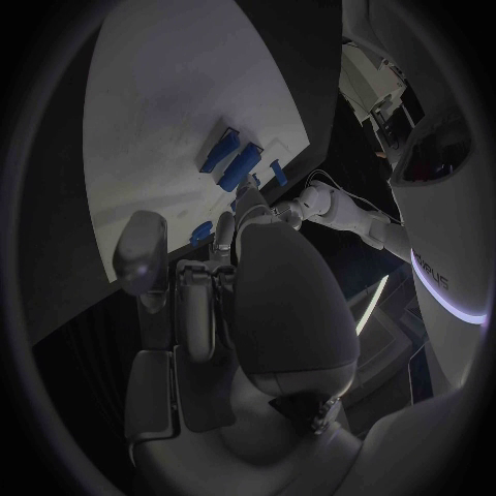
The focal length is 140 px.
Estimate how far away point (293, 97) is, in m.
0.133
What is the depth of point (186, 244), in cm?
40.4
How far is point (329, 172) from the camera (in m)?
1.025
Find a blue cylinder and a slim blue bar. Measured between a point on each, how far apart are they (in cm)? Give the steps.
Blue cylinder: at (250, 155), depth ≈ 15.1 cm
Slim blue bar: at (227, 144), depth ≈ 12.3 cm
Difference across the image ≈ 2.4 cm
Depth difference = 15.1 − 12.3 = 2.8 cm
Distance = √(difference across the image² + depth difference²) = √(2.4² + 2.8²) = 3.7 cm
